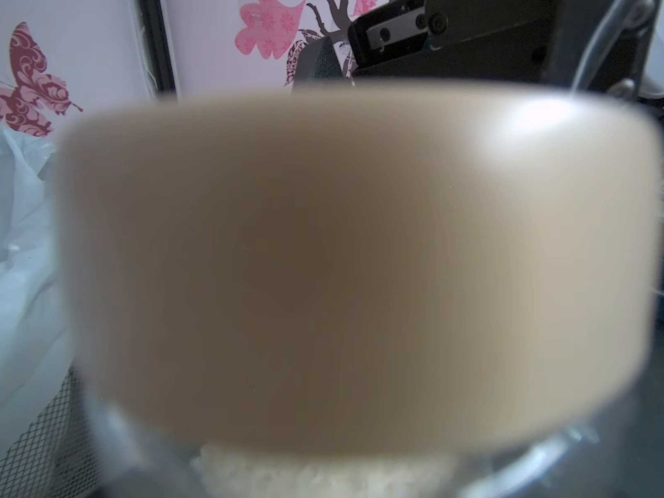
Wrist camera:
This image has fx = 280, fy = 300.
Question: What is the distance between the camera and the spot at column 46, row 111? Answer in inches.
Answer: 21.7 in

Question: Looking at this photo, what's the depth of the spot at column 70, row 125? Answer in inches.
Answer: 22.6 in

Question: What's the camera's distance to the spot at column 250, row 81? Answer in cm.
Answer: 68.4 cm

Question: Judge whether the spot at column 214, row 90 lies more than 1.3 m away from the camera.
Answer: No

